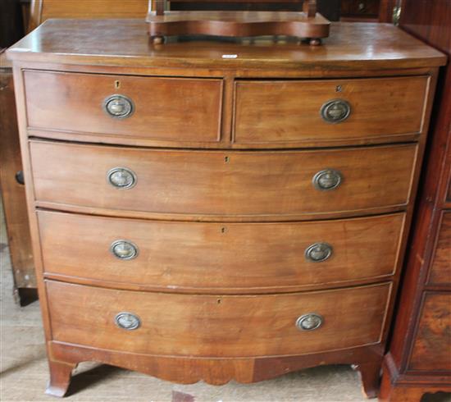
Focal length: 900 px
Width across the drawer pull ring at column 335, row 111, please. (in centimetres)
7.4 centimetres.

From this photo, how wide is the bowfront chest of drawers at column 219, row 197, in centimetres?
99.5 centimetres.

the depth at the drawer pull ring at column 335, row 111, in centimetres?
222.1 centimetres.

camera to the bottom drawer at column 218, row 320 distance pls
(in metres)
2.467 metres.

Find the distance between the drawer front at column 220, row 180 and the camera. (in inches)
89.6 inches.

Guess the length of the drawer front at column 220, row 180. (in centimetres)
95.6 centimetres.

